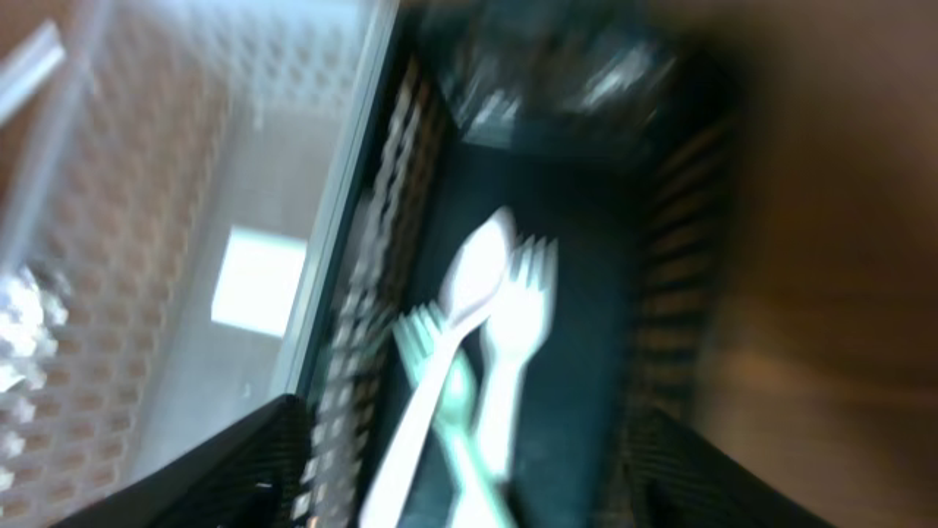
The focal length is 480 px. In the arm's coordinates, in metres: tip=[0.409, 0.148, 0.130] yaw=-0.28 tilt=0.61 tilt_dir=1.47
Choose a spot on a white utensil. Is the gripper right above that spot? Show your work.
White utensil: pixel (516, 329)
Going straight down, the gripper lands at: (500, 385)
Error right in the image ≈ 0.007 m
Error up in the image ≈ 0.026 m
Image right, in the arm's axes = (cos(yaw), sin(yaw)) = (cos(-0.28), sin(-0.28)) = (0.961, -0.276)
Image up, in the arm's axes = (-sin(yaw), cos(yaw)) = (0.276, 0.961)
Move = error right · image right + error up · image up = 0.007 · (0.961, -0.276) + 0.026 · (0.276, 0.961) = (0.014, 0.023) m
Target = tip + move = (0.409, 0.148) + (0.014, 0.023) = (0.423, 0.171) m
Distance to move = √(0.014² + 0.023²) = 0.027 m
Lined up (within 0.02 m)? 0.027 ≥ 0.02, so no
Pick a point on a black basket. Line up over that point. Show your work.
Black basket: pixel (633, 207)
Going straight down, the gripper lands at: (500, 385)
Error right in the image ≈ 0.066 m
Error up in the image ≈ 0.086 m
Image right, in the arm's axes = (cos(yaw), sin(yaw)) = (cos(-0.28), sin(-0.28)) = (0.961, -0.276)
Image up, in the arm's axes = (-sin(yaw), cos(yaw)) = (0.276, 0.961)
Move = error right · image right + error up · image up = 0.066 · (0.961, -0.276) + 0.086 · (0.276, 0.961) = (0.087, 0.064) m
Target = tip + move = (0.409, 0.148) + (0.087, 0.064) = (0.496, 0.212) m
Distance to move = √(0.087² + 0.064²) = 0.108 m
Lined up to begin with (within 0.02 m)? 0.108 ≥ 0.02, so no
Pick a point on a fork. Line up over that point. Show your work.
Fork: pixel (418, 327)
Going straight down, the gripper lands at: (500, 385)
Error right in the image ≈ -0.040 m
Error up in the image ≈ 0.026 m
Image right, in the arm's axes = (cos(yaw), sin(yaw)) = (cos(-0.28), sin(-0.28)) = (0.961, -0.276)
Image up, in the arm's axes = (-sin(yaw), cos(yaw)) = (0.276, 0.961)
Move = error right · image right + error up · image up = -0.040 · (0.961, -0.276) + 0.026 · (0.276, 0.961) = (-0.031, 0.036) m
Target = tip + move = (0.409, 0.148) + (-0.031, 0.036) = (0.378, 0.184) m
Distance to move = √((-0.031)² + 0.036²) = 0.048 m
Lined up to begin with (within 0.02 m)? 0.048 ≥ 0.02, so no
